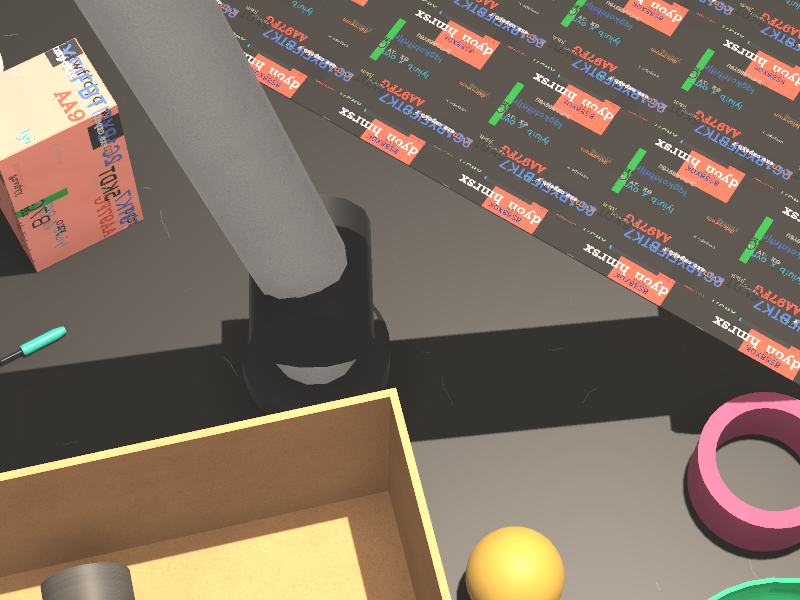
What depth would a depth sensor at the camera report for the spot at pixel column 340, row 562? A rough figure will do. Answer: 4 ft
Depth reading at the spot at pixel column 6, row 571? A rough figure will do. Answer: 4 ft
How far does the camera sit from the plug at column 36, row 343? A rough figure will do. Answer: 4 ft
Tell me the distance from the camera to the box at column 62, row 157. A rough figure will do. Answer: 4 ft
Does the spot at pixel column 378, row 341 lie beyond 2.1 ft of the camera? (Y/N) Answer: Y
Estimate depth: the spot at pixel column 227, row 285. A rough figure will do. Answer: 4 ft
distance camera the spot at pixel column 54, row 199
A rough figure will do. Answer: 4 ft
